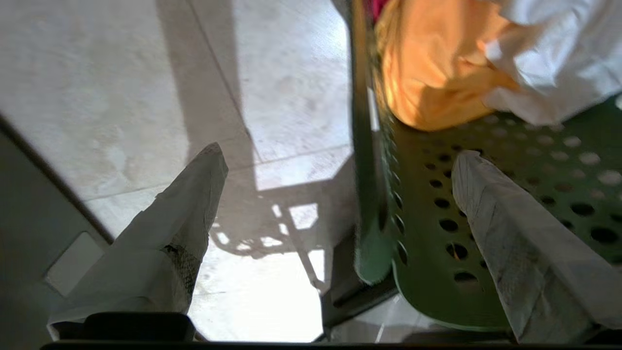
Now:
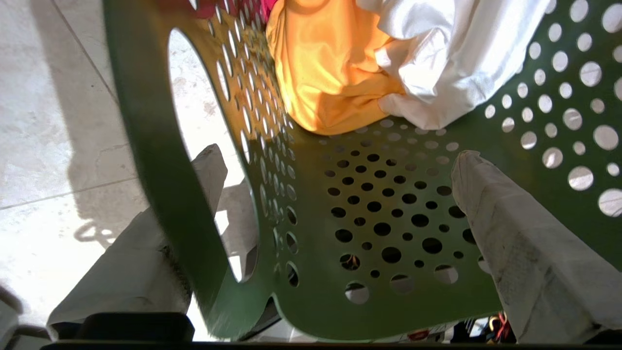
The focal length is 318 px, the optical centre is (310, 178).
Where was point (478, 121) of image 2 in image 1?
[609, 114]
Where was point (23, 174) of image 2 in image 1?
[155, 160]
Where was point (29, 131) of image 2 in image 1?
[164, 124]
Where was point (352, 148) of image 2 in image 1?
[453, 143]
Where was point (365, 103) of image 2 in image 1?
[467, 98]
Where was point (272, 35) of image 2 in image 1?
[383, 29]
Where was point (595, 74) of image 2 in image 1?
out of view
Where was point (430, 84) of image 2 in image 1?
[551, 73]
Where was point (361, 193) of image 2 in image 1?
hidden
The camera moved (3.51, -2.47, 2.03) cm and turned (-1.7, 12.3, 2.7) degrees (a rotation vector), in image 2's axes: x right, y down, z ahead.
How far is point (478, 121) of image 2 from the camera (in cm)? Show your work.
In image 1: (609, 114)
Lens distortion: small
Corrected for the turn = (609, 114) rotated by (1.7, -12.3, -2.7) degrees = (499, 104)
Shift in x = 499 - 478 = 21 px
Pixels from centre = 499 - 310 = 189 px
Depth = (focal length · move right - pixels from centre · move ahead) / shift = (318 · 3.51 - 189 · 2.03) / 21 = (1116.18 - 383.67) / 21 = 732.51 / 21 = 34.9 cm
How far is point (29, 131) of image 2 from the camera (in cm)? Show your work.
In image 1: (164, 124)
Lens distortion: small
Corrected for the turn = (164, 124) rotated by (1.7, -12.3, -2.7) degrees = (66, 116)
Shift in x = 66 - 29 = 37 px
Pixels from centre = 66 - 310 = -244 px
Depth = (focal length · move right - pixels from centre · move ahead) / shift = (318 · 3.51 - (-244) · 2.03) / 37 = (1116.18 - (-495.32)) / 37 = 1611.5 / 37 = 43.6 cm
